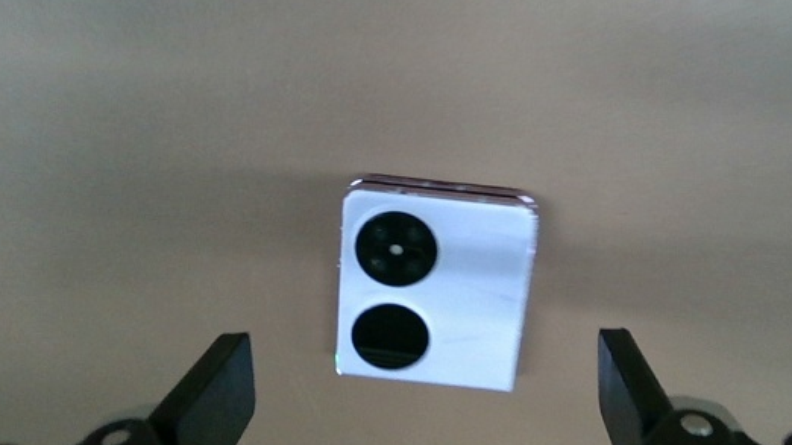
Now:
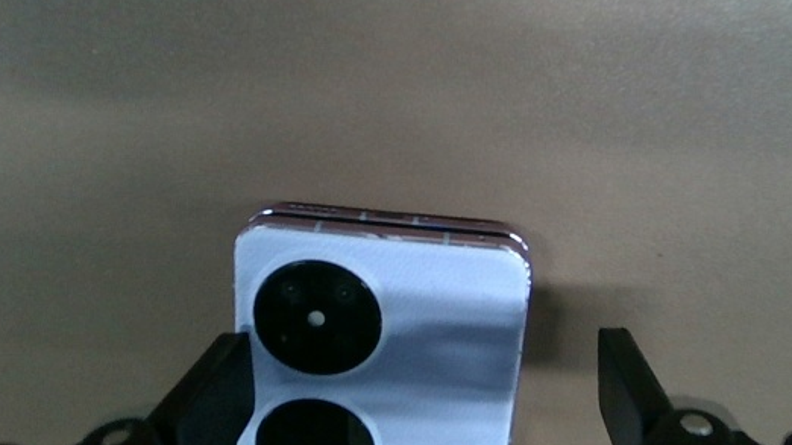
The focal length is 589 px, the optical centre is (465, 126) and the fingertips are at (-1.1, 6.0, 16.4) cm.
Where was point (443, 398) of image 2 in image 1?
[478, 305]
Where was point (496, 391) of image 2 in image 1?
[514, 301]
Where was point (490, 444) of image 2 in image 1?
[509, 336]
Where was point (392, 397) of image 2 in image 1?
[443, 303]
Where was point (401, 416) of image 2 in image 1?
[448, 316]
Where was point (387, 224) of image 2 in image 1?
[443, 189]
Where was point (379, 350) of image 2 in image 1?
[436, 272]
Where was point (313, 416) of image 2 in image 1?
[390, 314]
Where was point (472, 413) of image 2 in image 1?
[497, 316]
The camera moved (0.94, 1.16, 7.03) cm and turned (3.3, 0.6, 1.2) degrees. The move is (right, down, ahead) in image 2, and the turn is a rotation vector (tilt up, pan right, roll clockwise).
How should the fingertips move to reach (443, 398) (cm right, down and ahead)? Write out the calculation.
In image 1: (478, 305)
Lens distortion: small
Without the rotation = (478, 305) rotated by (-3.3, -0.6, -1.2) degrees = (476, 342)
Disparity in y = 342 - 398 = -56 px
Pixels from centre = 342 - 126 = 216 px
Depth = (focal length · move down - pixels from centre · move ahead) / disparity = (589 · 1.16 - 216 · 7.03) / (-56) = (683.24 - 1518.48) / (-56) = -835.24 / (-56) = 14.9 cm
Right of the camera = (x - centre x) · depth / focal length = (443 - 465) · 14.9 / 589 = -0.6 cm
Down from the camera = (y - centre y) · depth / focal length = (398 - 126) · 14.9 / 589 = 6.9 cm
Offset = (right, down, depth) - fingertips = (-0.6, 6.9, 14.9) - (-1.1, 6.0, 16.4) = (0.5, 0.9, -1.5) cm
Between the fingers? yes
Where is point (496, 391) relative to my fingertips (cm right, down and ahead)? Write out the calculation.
In image 1: (514, 301)
Lens distortion: small
Without the rotation = (514, 301) rotated by (-3.3, -0.6, -1.2) degrees = (513, 337)
Disparity in y = 337 - 391 = -54 px
Pixels from centre = 337 - 126 = 211 px
Depth = (focal length · move down - pixels from centre · move ahead) / disparity = (589 · 1.16 - 211 · 7.03) / (-54) = (683.24 - 1483.33) / (-54) = -800.09 / (-54) = 14.8 cm
Right of the camera = (x - centre x) · depth / focal length = (496 - 465) · 14.8 / 589 = 0.8 cm
Down from the camera = (y - centre y) · depth / focal length = (391 - 126) · 14.8 / 589 = 6.7 cm
Offset = (right, down, depth) - fingertips = (0.8, 6.7, 14.8) - (-1.1, 6.0, 16.4) = (1.9, 0.7, -1.6) cm
Between the fingers? yes
